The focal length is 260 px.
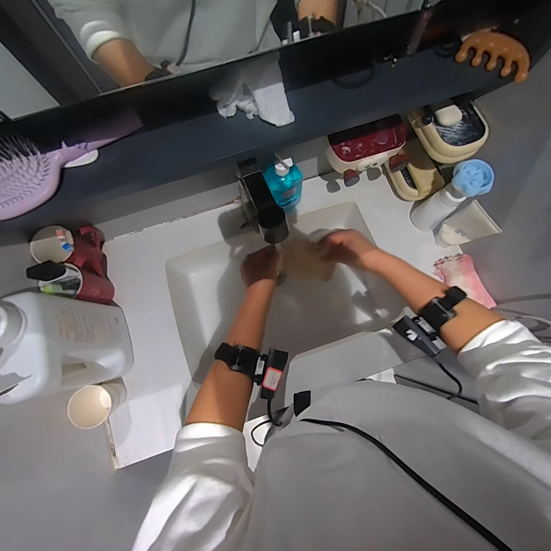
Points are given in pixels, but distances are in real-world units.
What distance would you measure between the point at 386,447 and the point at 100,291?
617 millimetres

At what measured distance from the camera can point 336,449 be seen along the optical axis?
27.7cm

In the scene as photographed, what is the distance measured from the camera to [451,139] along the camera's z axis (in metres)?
0.486

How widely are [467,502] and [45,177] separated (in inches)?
21.14

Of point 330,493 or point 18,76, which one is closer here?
point 330,493

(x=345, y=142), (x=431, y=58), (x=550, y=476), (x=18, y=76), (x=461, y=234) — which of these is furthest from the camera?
(x=18, y=76)

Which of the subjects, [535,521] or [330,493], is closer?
[535,521]

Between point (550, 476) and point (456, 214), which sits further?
point (456, 214)

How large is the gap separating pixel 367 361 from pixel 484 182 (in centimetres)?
42.5

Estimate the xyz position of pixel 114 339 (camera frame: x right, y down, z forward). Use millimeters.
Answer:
(-328, 133, 553)

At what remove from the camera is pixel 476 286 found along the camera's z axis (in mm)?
588

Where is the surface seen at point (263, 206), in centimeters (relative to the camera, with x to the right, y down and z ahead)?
(-1.6, -10.4, 40.7)

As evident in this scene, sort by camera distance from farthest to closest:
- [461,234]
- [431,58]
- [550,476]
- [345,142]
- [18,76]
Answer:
[18,76] → [461,234] → [345,142] → [431,58] → [550,476]

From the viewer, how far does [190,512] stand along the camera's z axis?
0.753 feet

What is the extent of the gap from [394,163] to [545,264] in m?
0.342

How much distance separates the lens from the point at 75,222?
56.8 centimetres

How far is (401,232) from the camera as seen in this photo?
653 mm

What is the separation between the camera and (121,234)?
0.675m

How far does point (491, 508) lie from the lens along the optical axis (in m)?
0.181

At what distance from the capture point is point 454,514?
186mm

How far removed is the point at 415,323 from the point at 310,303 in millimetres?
341

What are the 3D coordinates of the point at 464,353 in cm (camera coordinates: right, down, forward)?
(26.0, 10.8, 34.6)

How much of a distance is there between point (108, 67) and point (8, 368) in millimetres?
517
